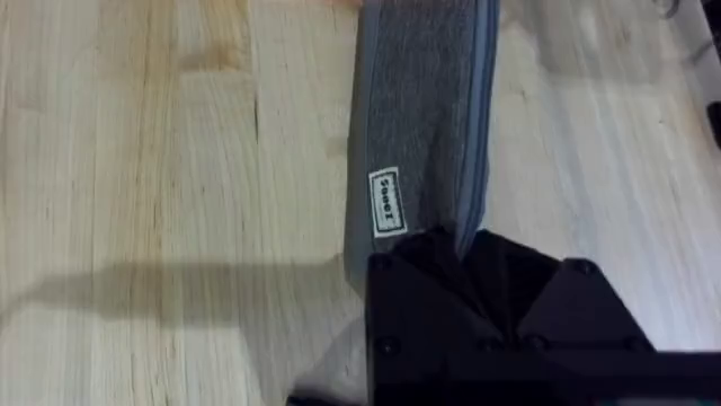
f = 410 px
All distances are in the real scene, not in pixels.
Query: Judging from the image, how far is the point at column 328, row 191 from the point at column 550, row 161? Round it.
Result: 7 inches.
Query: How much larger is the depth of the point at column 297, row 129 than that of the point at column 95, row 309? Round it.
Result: 2 inches.
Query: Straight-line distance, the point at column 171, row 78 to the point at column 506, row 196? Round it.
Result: 9 inches.
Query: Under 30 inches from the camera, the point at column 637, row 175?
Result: Yes.
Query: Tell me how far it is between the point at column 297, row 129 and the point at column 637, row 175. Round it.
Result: 11 inches.
